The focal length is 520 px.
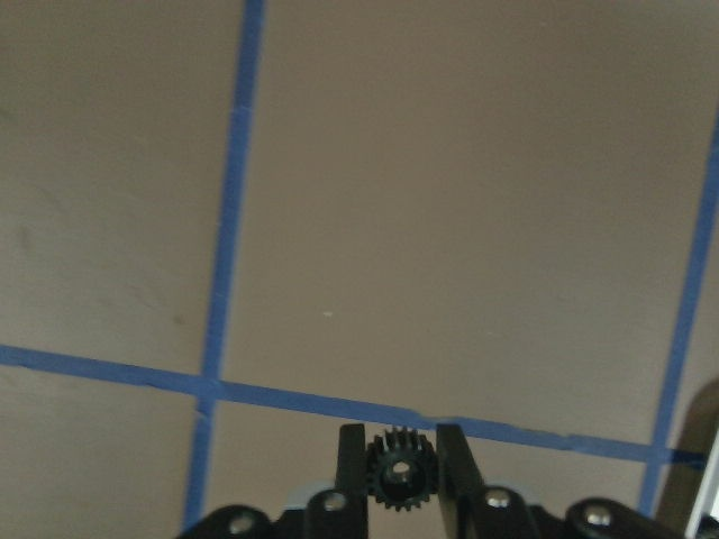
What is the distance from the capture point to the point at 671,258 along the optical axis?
0.269 metres

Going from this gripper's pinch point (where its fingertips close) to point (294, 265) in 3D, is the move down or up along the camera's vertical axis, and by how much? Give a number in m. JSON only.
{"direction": "up", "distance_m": 0.060}

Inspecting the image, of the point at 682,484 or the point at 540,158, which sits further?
the point at 682,484

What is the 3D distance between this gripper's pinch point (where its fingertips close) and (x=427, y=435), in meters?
0.117

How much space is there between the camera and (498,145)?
0.258 m

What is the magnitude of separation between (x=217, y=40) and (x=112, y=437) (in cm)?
20.3

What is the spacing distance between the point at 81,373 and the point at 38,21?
0.168m

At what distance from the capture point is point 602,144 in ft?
0.855

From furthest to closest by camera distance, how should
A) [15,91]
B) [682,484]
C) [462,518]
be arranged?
[682,484] → [15,91] → [462,518]

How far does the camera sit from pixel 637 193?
264 millimetres

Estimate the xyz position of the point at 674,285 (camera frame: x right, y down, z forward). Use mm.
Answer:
(163, 8, 271)

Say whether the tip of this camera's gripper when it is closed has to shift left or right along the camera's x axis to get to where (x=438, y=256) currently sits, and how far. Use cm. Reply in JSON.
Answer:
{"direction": "right", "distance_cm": 2.7}

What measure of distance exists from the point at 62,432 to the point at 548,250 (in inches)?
10.37

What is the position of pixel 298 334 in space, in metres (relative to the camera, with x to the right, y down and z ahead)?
(-0.032, 0.033, 0.264)

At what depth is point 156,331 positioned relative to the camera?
26.0 centimetres

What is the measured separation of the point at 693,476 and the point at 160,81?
34.5 cm

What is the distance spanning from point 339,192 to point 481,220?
0.072 meters

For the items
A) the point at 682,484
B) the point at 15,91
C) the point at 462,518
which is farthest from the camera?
the point at 682,484

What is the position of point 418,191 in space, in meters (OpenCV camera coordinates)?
(0.028, -0.039, 0.258)

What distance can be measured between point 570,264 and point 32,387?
0.278m

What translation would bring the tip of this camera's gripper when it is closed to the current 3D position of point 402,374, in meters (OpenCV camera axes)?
(0.009, -0.004, 0.109)

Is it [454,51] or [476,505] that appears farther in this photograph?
[454,51]

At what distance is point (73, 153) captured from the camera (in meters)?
0.248

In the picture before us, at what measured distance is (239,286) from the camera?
0.851ft

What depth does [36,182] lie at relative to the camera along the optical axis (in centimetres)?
24.9

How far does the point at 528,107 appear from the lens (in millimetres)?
256

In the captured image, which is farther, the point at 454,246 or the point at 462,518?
the point at 454,246
